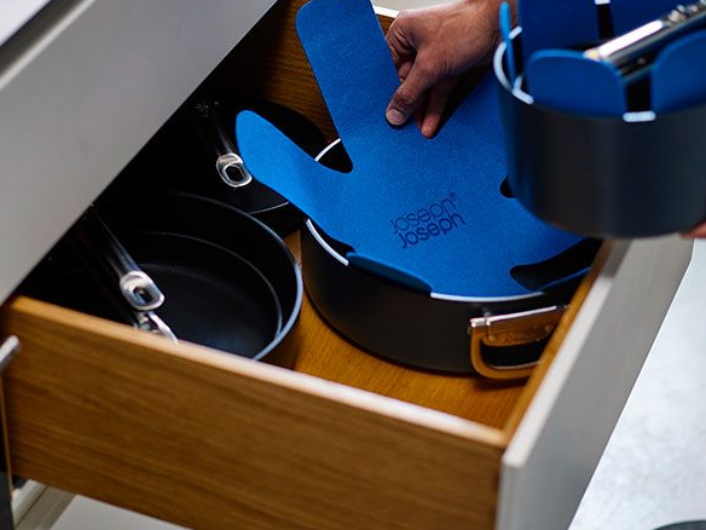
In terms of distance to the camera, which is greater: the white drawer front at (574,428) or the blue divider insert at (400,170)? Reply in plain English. It would be the blue divider insert.
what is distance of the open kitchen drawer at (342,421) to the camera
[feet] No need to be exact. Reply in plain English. Roughly 5 ft.
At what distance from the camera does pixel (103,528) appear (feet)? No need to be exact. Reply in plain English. Close to 7 ft.
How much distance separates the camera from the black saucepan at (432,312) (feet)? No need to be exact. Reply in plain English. Depth: 6 ft.
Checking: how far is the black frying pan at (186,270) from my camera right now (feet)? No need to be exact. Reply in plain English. I'd estimate 7 ft.
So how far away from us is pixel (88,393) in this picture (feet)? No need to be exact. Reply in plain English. Maybe 6 ft.
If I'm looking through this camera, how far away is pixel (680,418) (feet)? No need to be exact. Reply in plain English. It's 9 ft away.
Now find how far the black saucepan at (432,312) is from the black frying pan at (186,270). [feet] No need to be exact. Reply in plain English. Best guess: 1 ft.
